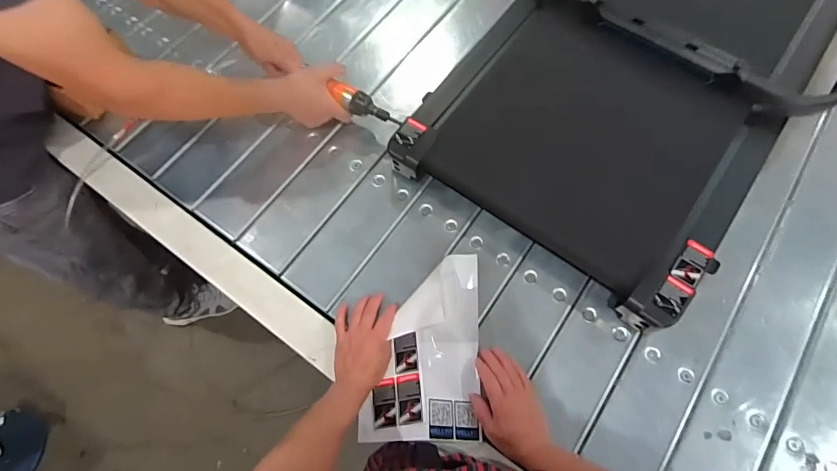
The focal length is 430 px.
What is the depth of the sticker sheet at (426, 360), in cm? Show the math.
Opposite edges: (447, 255), (446, 441)
Real size ≈ 25.8 cm
Size in the image = √((447 − 446)² + (441 − 255)²) = 186 px
Depth = focal length × real size / size in the image = 430 × 25.8 / 186 = 59.6 cm
